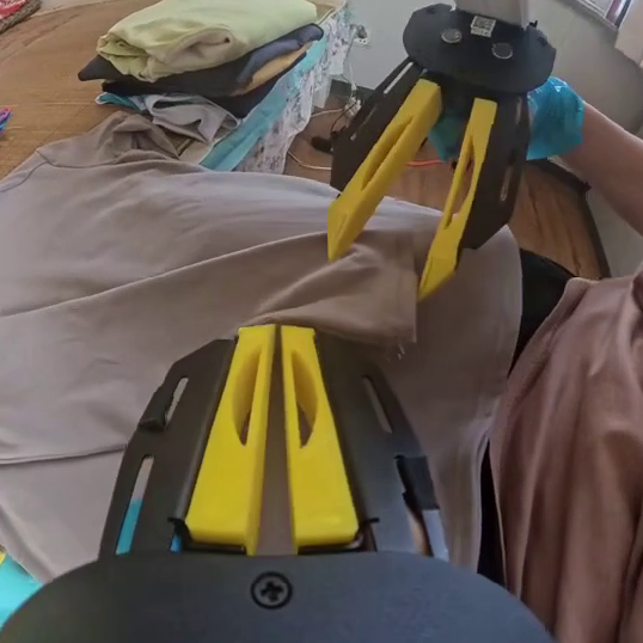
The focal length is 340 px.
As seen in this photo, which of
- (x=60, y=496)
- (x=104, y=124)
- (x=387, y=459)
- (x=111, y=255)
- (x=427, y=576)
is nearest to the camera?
(x=427, y=576)

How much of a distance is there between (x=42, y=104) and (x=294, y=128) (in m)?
0.655

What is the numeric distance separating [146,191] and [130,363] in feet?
0.649

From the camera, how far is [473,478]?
182mm

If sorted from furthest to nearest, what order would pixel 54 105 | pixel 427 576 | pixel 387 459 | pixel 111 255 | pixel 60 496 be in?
1. pixel 54 105
2. pixel 111 255
3. pixel 60 496
4. pixel 387 459
5. pixel 427 576

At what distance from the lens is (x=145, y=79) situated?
1.279 feet

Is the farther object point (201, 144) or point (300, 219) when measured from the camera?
point (201, 144)

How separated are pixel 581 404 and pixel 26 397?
44.2cm

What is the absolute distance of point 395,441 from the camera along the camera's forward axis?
80 mm

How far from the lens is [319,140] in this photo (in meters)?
1.308

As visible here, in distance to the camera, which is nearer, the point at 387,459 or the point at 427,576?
the point at 427,576

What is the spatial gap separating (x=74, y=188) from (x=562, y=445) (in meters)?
0.579

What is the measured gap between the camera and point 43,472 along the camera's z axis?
19.8 centimetres

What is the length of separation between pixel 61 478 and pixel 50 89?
86.0 centimetres

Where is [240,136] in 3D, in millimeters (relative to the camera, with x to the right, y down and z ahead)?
(-130, -314, 513)

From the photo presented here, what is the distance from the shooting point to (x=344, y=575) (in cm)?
4.8

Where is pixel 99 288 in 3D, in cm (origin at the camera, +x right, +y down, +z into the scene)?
(-21.7, -3.3, 28.5)

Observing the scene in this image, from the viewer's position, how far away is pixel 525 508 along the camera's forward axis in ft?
0.579

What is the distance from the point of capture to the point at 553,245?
1.375 metres

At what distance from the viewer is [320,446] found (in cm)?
7.8

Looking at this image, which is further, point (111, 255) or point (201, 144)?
point (201, 144)

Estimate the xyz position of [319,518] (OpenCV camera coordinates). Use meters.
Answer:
(0.000, 0.040, 0.063)

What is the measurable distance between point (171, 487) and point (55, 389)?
0.870ft
